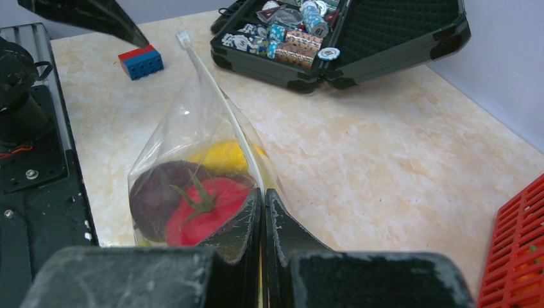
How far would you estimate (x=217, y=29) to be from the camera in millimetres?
602

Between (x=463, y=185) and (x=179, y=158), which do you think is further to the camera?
(x=463, y=185)

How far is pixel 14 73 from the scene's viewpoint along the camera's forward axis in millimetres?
321

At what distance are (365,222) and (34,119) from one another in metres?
0.480

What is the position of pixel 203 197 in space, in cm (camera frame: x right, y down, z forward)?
(-5.4, 3.2, 21.7)

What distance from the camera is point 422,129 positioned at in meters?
0.503

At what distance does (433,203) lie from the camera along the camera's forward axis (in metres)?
0.414

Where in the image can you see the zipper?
[232, 118]

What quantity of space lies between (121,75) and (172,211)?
0.386 metres

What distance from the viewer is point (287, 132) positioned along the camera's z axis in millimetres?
465

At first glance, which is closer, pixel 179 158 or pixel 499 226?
pixel 179 158

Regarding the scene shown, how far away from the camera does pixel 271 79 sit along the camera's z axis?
20.34 inches

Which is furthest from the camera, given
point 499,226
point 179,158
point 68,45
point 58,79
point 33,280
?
point 68,45

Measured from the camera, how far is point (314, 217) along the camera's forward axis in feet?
1.250

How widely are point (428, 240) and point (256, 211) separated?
1.175ft

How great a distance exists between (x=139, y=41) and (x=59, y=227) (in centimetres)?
25.5

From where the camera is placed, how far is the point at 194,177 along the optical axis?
24.5 centimetres

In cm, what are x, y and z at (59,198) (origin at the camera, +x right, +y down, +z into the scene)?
(-27.7, 5.5, 35.7)
